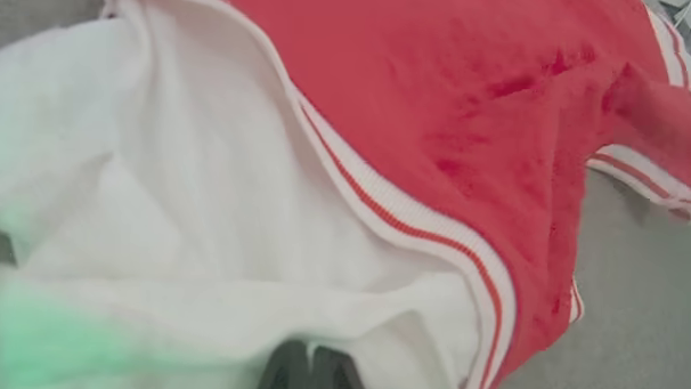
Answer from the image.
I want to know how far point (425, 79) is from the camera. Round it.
about 22 centimetres

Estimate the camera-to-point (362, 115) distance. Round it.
about 19 centimetres

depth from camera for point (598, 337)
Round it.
about 24 centimetres

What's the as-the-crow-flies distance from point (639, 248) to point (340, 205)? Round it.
about 20 centimetres

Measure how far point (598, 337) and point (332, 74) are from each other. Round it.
about 16 centimetres

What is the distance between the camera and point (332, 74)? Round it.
about 20 centimetres

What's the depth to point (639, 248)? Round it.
about 29 centimetres

